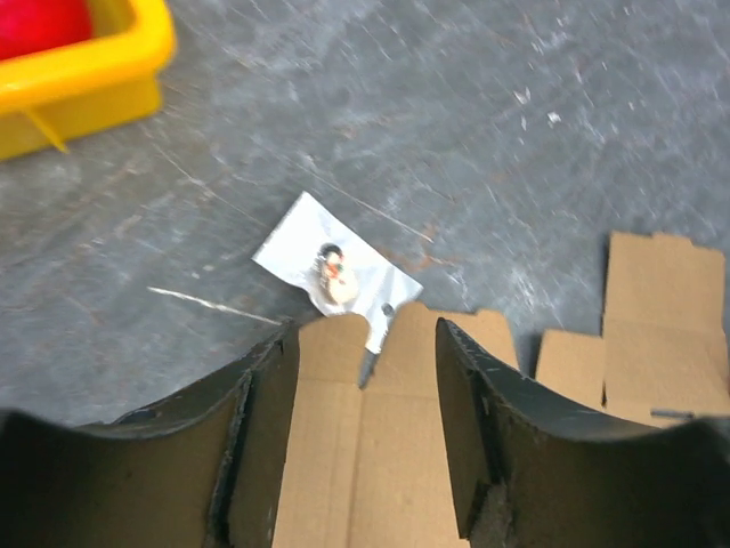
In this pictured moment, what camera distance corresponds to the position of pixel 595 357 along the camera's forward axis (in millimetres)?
247

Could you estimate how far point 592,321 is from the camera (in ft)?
0.850

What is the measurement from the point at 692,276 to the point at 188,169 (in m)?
0.302

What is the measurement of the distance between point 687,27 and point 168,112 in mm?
368

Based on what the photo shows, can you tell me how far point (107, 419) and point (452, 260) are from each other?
0.599ft

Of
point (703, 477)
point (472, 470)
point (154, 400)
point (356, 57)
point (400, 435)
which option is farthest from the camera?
point (356, 57)

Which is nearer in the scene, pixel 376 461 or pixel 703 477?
pixel 703 477

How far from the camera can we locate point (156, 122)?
8.87 inches

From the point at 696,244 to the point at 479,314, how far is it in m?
0.168

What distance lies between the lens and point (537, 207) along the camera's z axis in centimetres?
26.7

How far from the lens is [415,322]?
231 mm

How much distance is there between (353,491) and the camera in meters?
0.210

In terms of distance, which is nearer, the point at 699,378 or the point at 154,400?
the point at 154,400

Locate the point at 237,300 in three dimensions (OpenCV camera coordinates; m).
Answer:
(-0.065, 0.012, 0.216)

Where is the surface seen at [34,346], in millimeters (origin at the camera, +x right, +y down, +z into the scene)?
(-147, 31, 193)

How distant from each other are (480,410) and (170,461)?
5.6 centimetres

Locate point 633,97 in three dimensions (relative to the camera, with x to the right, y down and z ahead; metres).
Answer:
(0.179, -0.121, 0.303)

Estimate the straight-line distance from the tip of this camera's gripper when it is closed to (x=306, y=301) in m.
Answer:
0.081

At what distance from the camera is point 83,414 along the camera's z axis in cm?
19.2

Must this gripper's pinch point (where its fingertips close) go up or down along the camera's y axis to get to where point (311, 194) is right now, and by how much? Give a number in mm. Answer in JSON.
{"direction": "up", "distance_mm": 62}

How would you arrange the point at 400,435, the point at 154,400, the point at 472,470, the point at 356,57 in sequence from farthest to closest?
1. the point at 356,57
2. the point at 400,435
3. the point at 154,400
4. the point at 472,470

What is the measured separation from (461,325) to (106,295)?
0.173 meters

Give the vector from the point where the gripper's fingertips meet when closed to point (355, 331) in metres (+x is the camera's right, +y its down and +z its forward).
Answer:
(-0.005, 0.007, 0.060)

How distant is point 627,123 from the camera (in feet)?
0.974

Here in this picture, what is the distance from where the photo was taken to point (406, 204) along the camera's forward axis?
0.247 meters

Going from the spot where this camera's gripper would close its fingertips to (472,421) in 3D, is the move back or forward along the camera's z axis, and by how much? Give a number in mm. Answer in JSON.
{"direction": "back", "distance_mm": 57}

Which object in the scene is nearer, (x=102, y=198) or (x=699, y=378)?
(x=102, y=198)
